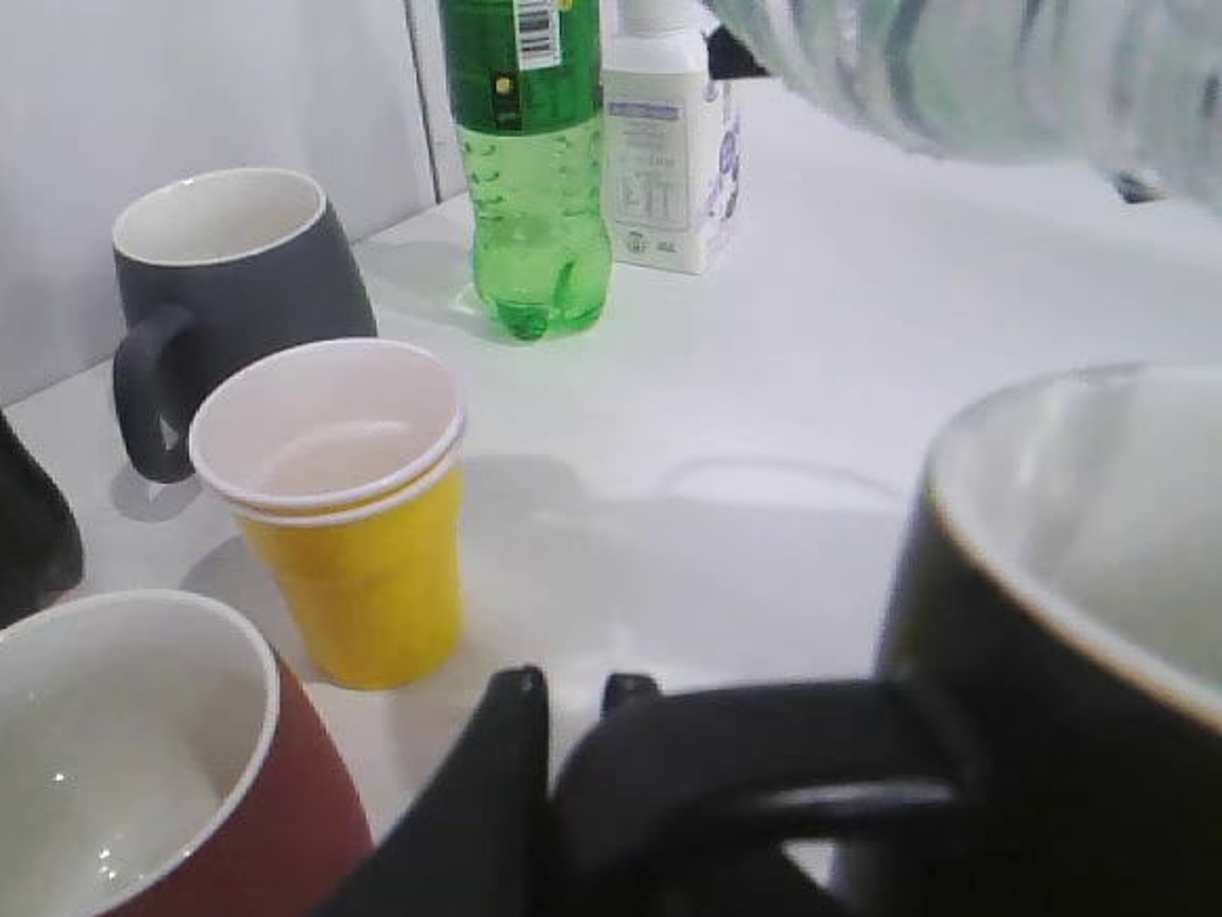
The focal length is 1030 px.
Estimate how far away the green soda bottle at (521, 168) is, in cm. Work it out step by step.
True size ≈ 5.6 cm
Edges: (465, 171), (604, 164)
Size in pixels = √((604 − 465)² + (171 − 164)²) = 139 px
Distance = focal length × true size / size in pixels = 1030 × 5.6 / 139 = 41.5 cm
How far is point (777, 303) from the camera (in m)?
0.459
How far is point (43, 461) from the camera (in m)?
0.409
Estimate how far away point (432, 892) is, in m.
0.074
